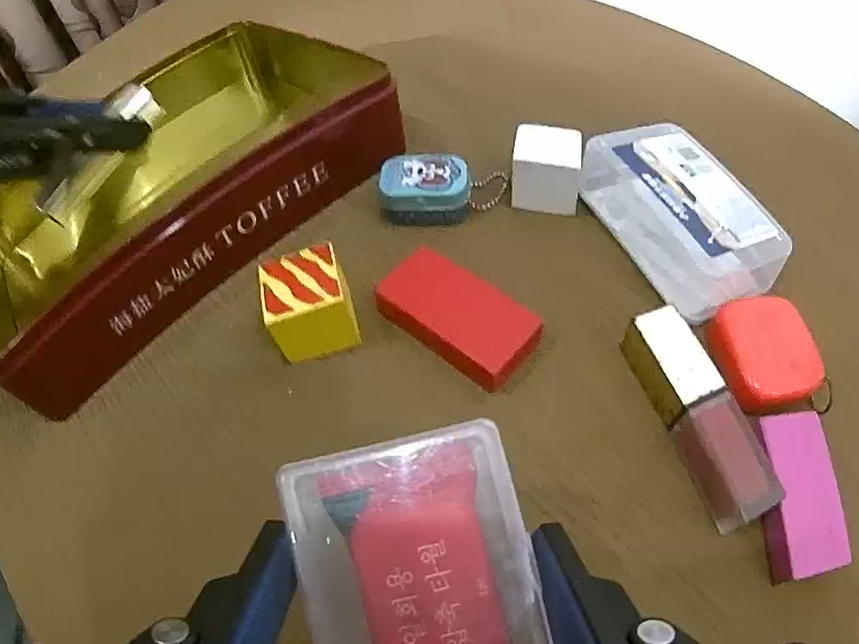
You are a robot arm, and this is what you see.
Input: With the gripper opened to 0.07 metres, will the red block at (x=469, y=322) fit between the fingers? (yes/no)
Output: Yes
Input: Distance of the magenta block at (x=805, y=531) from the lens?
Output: About 0.15 metres
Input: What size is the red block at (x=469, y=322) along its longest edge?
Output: About 0.06 metres
